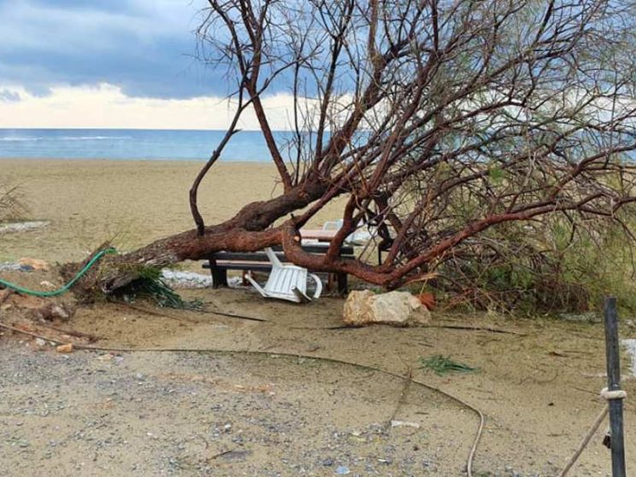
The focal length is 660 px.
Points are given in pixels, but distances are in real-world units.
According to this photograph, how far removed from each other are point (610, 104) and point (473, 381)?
2.21 metres

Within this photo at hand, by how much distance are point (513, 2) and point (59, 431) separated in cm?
394

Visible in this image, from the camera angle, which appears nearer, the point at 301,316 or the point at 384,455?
the point at 384,455

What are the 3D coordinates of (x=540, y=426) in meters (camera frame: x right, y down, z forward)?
(1.20, 1.01, 3.52)

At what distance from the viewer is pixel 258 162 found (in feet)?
108

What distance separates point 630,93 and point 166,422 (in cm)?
375

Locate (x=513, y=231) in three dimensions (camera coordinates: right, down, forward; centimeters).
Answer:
(164, -6, 547)

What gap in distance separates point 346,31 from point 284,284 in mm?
2324

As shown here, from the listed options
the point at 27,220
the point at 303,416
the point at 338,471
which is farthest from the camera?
the point at 27,220

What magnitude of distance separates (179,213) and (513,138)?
8.54 metres

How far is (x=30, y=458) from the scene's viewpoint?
3039mm

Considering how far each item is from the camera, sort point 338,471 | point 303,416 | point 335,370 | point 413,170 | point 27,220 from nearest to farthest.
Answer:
point 338,471 → point 303,416 → point 335,370 → point 413,170 → point 27,220

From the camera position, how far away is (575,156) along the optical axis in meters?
5.08

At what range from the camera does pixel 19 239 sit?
9.70 meters

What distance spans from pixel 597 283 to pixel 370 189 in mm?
2288

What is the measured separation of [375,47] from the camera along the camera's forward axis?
5.18 meters

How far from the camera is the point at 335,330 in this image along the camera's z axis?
516 cm

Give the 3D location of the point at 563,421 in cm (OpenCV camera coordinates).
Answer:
(135, 100, 360)

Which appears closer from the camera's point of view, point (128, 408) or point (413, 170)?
point (128, 408)

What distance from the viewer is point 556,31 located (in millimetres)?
4880

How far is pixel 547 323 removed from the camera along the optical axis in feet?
17.9

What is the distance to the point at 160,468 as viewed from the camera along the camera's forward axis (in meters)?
2.98

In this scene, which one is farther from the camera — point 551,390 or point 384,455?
point 551,390
